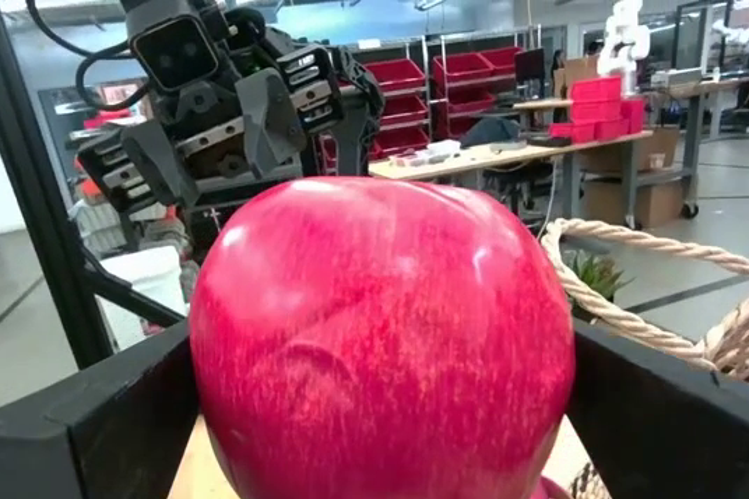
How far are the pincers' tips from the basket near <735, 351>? I estimate 30.4 centimeters.
